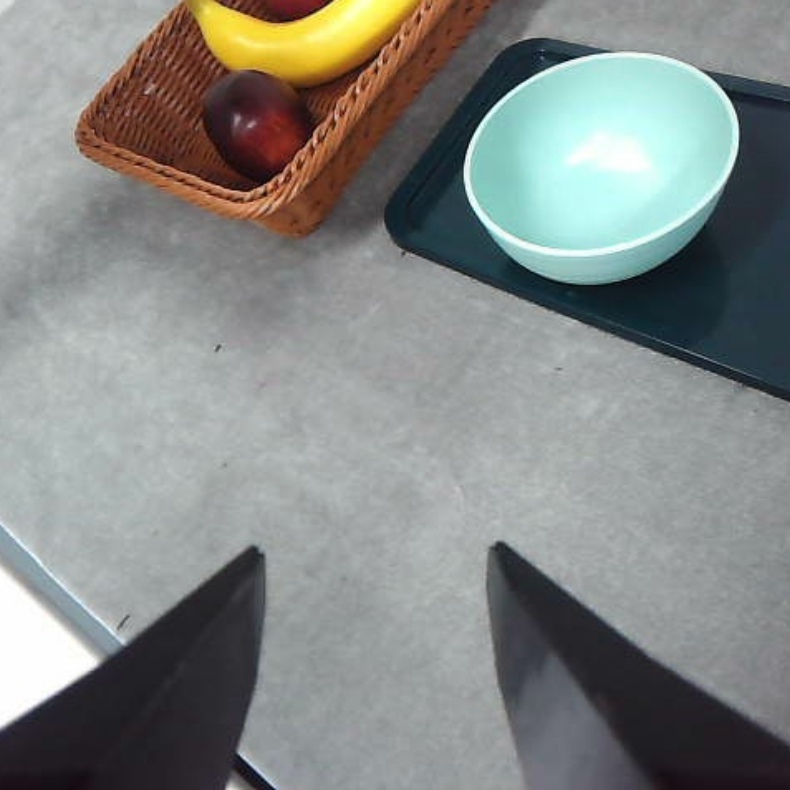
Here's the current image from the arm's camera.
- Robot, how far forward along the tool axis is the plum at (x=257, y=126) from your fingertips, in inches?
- 14.1 in.
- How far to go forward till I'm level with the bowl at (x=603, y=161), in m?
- That'd be 0.307 m.
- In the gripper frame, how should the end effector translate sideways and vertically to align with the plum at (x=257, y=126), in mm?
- You'd move 67 mm to the left and 58 mm up.
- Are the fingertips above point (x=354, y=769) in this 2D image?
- Yes.
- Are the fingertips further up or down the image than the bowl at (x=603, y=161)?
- The fingertips are further down in the image.
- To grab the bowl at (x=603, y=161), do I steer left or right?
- Right, no doubt.
